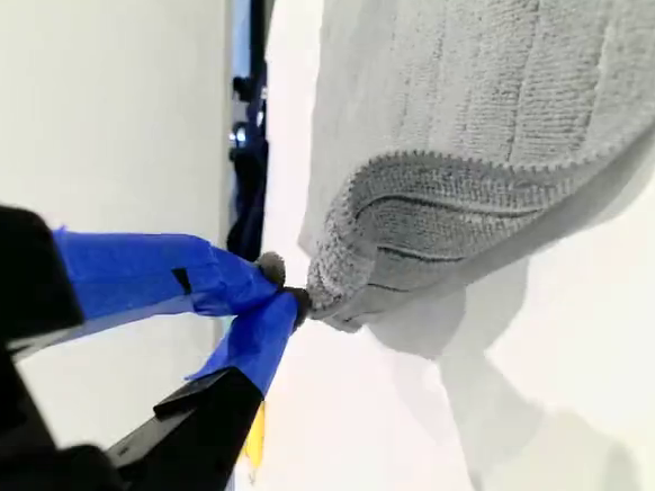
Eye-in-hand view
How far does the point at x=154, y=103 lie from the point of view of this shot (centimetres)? It's about 63.9 centimetres away.
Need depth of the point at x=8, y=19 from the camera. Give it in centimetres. I'd say 54.8 centimetres.
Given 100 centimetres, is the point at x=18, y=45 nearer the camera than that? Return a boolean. true
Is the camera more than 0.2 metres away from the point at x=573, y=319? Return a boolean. false
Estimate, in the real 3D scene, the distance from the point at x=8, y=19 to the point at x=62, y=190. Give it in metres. It's about 0.190 metres.
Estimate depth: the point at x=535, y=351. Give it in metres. Looks like 0.124 metres.
